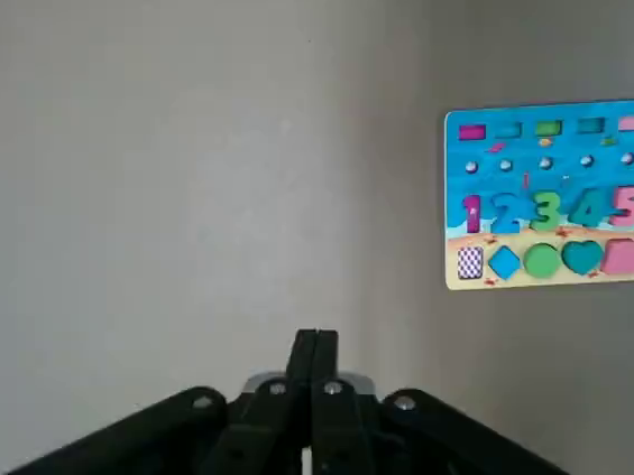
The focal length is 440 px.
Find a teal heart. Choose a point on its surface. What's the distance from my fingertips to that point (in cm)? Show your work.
Where the fingertips would meet: pixel (318, 353), depth ≈ 15.6 cm
Teal heart: pixel (580, 255), depth ≈ 42.5 cm
Forward = object depth - fingertip depth = 42.5 - 15.6 = 26.9 cm
Right of the fingertips ≈ 24.3 cm
Down from the fingertips ≈ -0.8 cm
Distance = √(forward² + right² + down²) = √(26.9² + 24.3² + (-0.8)²) = 36.3 cm
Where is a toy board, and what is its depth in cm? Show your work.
Pixel: (570, 194)
Edge pixels: (567, 104), (577, 282)
Apparent span = √((577 - 567)² + (282 - 104)²) = 178 px
Physical span ≈ 17.7 cm
Depth = focal length · physical span / apparent span = 440 · 17.7 / 178 = 43.8 cm
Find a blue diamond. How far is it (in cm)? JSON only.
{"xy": [505, 262], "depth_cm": 43.0}
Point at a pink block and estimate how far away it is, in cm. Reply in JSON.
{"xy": [621, 261], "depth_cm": 42.8}
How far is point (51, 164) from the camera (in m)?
0.414
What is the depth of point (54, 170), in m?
0.416
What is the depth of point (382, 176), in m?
0.415
